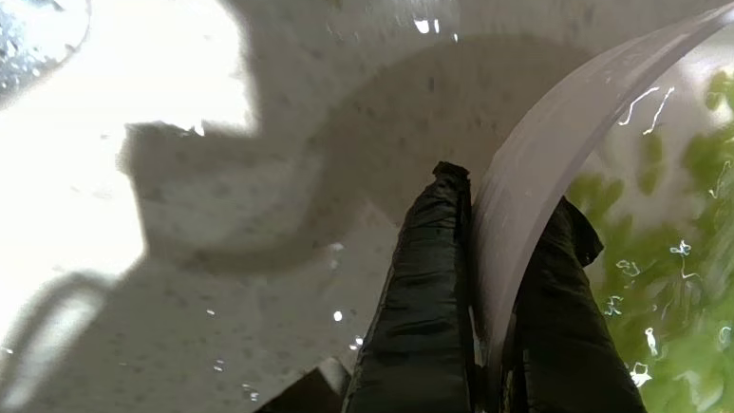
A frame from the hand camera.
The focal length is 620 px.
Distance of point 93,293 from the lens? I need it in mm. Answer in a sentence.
The camera sees point 93,293 at a depth of 175 mm.

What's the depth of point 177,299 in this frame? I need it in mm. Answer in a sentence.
The camera sees point 177,299 at a depth of 181 mm.

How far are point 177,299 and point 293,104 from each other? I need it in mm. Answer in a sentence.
The actual distance between point 177,299 and point 293,104 is close to 65 mm.

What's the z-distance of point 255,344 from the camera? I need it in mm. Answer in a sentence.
Point 255,344 has a depth from the camera of 192 mm.

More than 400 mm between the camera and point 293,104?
no

